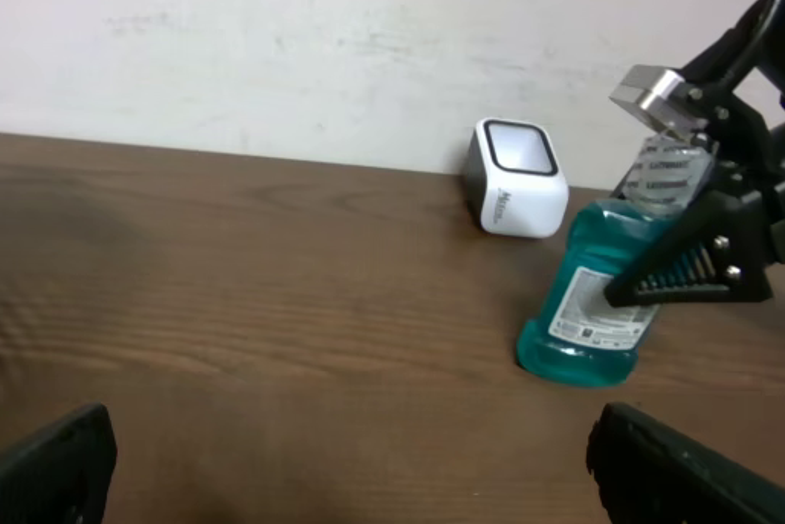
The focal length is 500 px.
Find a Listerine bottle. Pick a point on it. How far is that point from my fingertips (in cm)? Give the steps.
Where the fingertips would meet: pixel (344, 431), depth: about 9.5 cm
Listerine bottle: pixel (584, 336), depth: about 32.4 cm
Forward = object depth - fingertip depth = 32.4 - 9.5 = 22.9 cm
Right of the fingertips: about 15.5 cm
Down from the fingertips: about 1.9 cm
Straight-line distance = sqrt(forward^2 + right^2 + down^2) = sqrt(22.9^2 + 15.5^2 + 1.9^2) = 27.7 cm
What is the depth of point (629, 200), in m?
0.300
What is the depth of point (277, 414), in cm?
29.8
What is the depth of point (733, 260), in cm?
26.5
